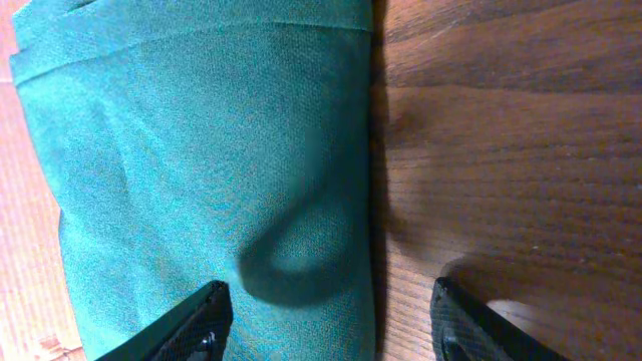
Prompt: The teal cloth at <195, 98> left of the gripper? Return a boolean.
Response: True

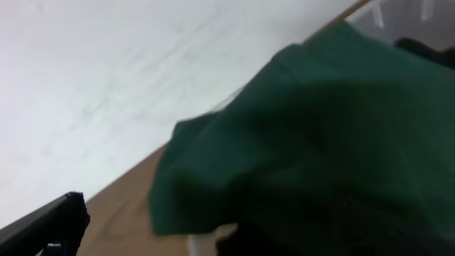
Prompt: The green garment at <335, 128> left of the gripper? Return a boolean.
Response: False

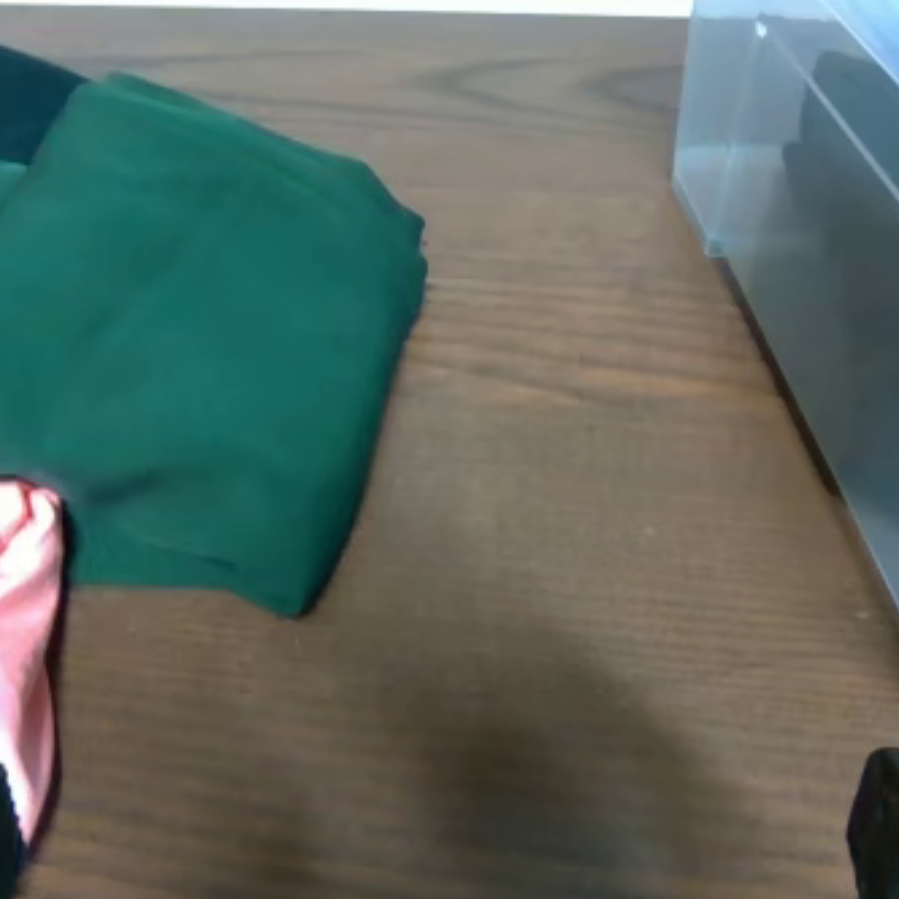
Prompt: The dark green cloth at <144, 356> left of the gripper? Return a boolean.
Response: True

